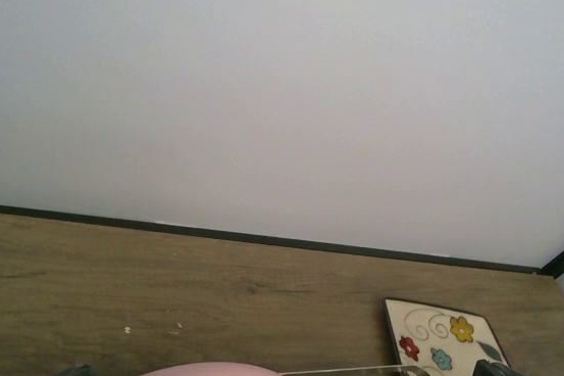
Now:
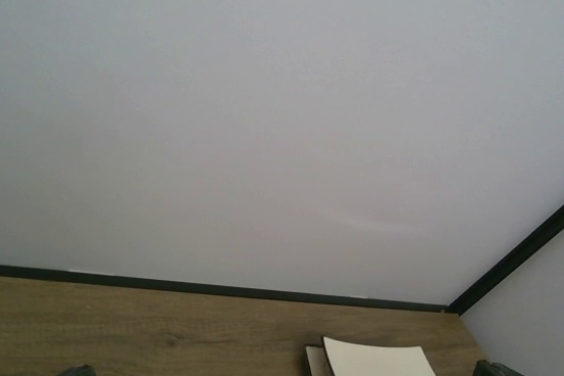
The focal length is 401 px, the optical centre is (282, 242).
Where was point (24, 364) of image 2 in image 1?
[122, 302]
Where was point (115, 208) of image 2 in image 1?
[197, 159]
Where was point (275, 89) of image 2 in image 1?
[355, 22]
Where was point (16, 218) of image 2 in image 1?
[109, 169]
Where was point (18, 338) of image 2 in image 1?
[116, 279]
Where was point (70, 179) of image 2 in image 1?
[156, 129]
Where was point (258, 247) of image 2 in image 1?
[335, 199]
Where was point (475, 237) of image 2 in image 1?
out of view
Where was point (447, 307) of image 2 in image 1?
[539, 269]
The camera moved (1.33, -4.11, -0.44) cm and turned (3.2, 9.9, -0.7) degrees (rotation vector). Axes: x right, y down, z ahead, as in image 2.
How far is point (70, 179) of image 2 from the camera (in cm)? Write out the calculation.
Same point in image 1: (156, 129)
Lens distortion: small
With the camera's turn undone = (156, 129) rotated by (-3.2, -9.9, 0.7) degrees = (79, 144)
Disparity in y = 144 - 179 = -35 px
Pixels from centre = 144 - 242 = -98 px
Depth = (focal length · move down - pixels from centre · move ahead) / disparity = (401 · (-4.11) - (-98) · (-0.44)) / (-35) = (-1648.11 - 43.12) / (-35) = -1691.23 / (-35) = 48.3 cm
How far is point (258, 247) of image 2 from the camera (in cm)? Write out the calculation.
Same point in image 1: (335, 199)
Lens distortion: small
With the camera's turn undone = (335, 199) rotated by (-3.2, -9.9, 0.7) degrees = (266, 222)
Disparity in y = 222 - 247 = -25 px
Pixels from centre = 222 - 242 = -20 px
Depth = (focal length · move down - pixels from centre · move ahead) / disparity = (401 · (-4.11) - (-20) · (-0.44)) / (-25) = (-1648.11 - 8.8) / (-25) = -1656.91 / (-25) = 66.3 cm
